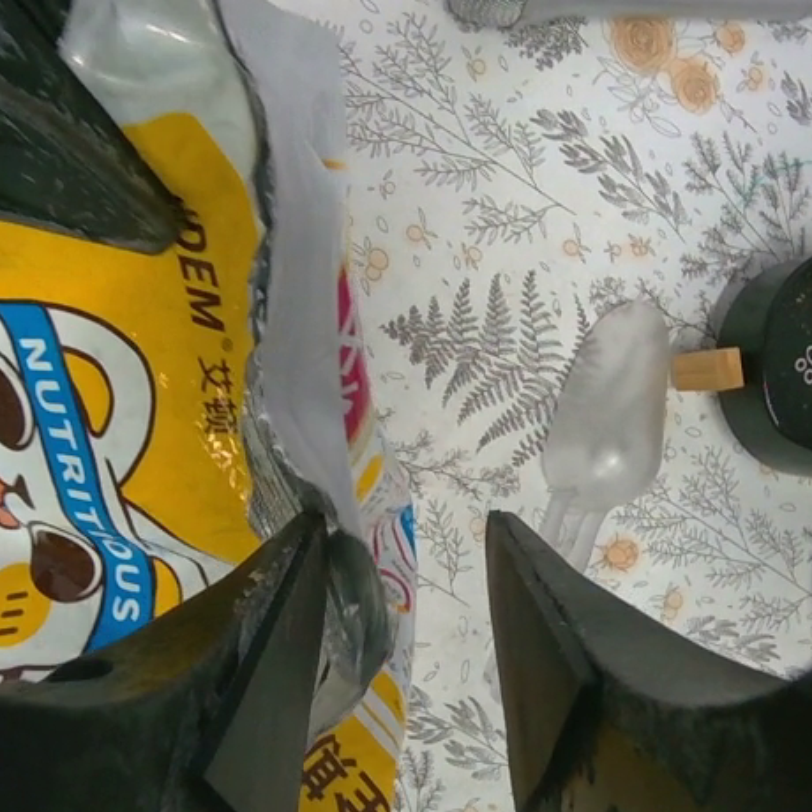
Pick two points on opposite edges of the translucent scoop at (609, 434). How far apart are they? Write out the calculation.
Actual size ≈ 5.8 cm
Endpoints: (553, 423), (662, 445)
Size in pixels = √((662 - 553)² + (445 - 423)²) = 111 px
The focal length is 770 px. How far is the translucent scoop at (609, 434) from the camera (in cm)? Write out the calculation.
Distance from the camera = focal length × actual size / size in pixels = 770 × 5.8 / 111 = 40.2 cm
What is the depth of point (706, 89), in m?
0.44
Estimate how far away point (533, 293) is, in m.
0.41
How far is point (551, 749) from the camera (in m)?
0.08
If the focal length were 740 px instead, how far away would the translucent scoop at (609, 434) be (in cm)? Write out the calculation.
Distance from the camera = focal length × actual size / size in pixels = 740 × 5.8 / 111 = 38.7 cm
